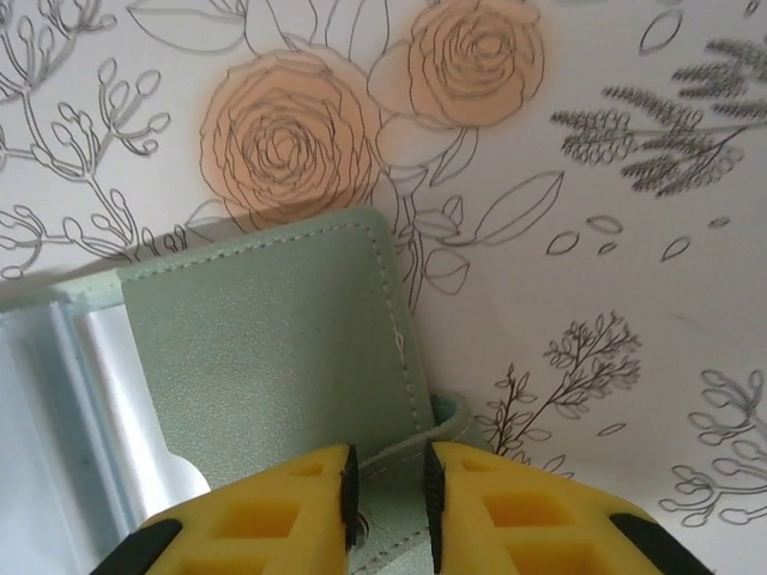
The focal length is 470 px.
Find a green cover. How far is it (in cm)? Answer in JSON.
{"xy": [265, 347], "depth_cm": 9.8}
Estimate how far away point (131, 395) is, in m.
0.107
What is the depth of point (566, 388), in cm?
9.7
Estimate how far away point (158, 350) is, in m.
0.102
